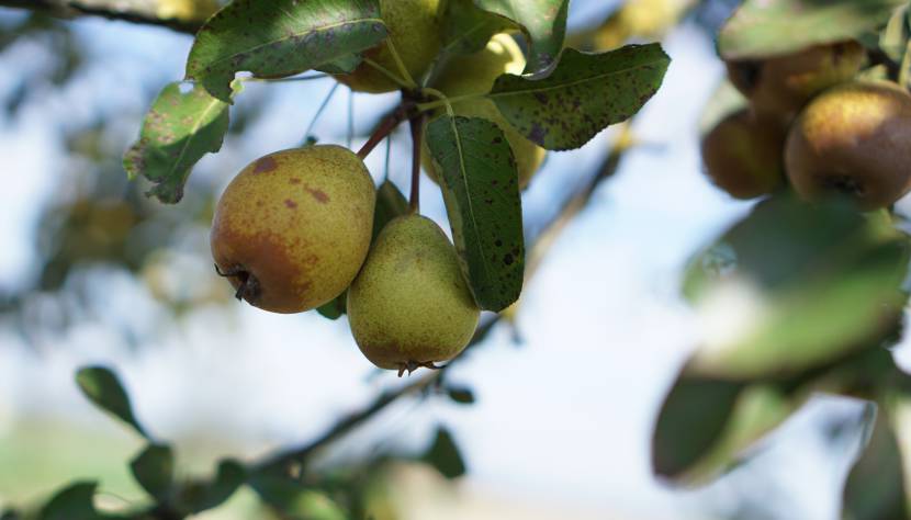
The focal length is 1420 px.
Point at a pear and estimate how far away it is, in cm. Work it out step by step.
Pixel: (295, 226)
Edge pixels: (238, 296), (357, 156)
Apparent span = √((357 - 238)² + (296 - 156)²) = 184 px
Real span ≈ 6.0 cm
Distance from the camera = focal length · real span / apparent span = 1420 · 6.0 / 184 = 46.3 cm
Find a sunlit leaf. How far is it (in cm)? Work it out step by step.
Pixel: (481, 205)
Edge pixels: (461, 117), (503, 308)
Apparent span = √((503 - 461)² + (308 - 117)²) = 196 px
Real span ≈ 6.4 cm
Distance from the camera = focal length · real span / apparent span = 1420 · 6.4 / 196 = 46.4 cm
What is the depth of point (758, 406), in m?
0.339
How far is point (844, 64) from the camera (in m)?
0.562
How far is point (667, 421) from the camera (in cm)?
33.3
